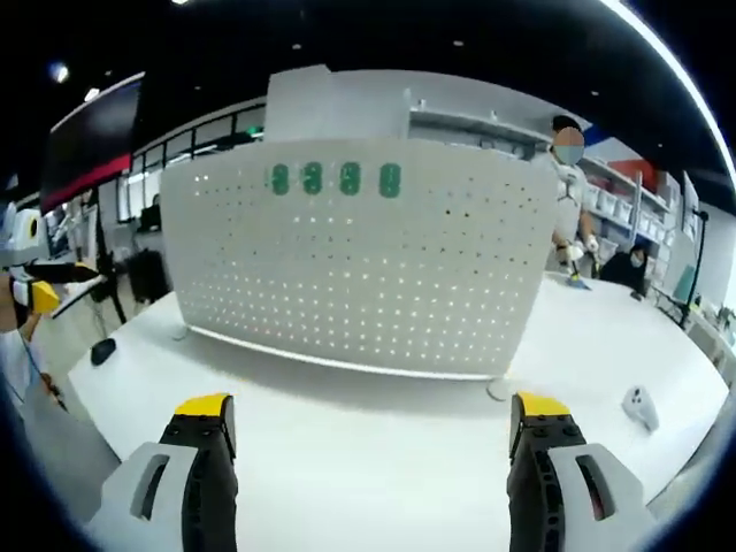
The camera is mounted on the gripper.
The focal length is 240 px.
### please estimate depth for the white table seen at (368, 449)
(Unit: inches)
Roughly 10.7 inches from the viewpoint.

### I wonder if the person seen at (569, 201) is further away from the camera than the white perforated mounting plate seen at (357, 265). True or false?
true

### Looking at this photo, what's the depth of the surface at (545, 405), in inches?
Its depth is about 3.0 inches.

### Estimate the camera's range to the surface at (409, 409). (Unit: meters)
It's 0.340 meters away.

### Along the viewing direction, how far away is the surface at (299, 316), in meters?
Somewhere near 0.395 meters.

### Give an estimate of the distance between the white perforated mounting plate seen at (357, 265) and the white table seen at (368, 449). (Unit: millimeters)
Around 258 millimeters, point to point.

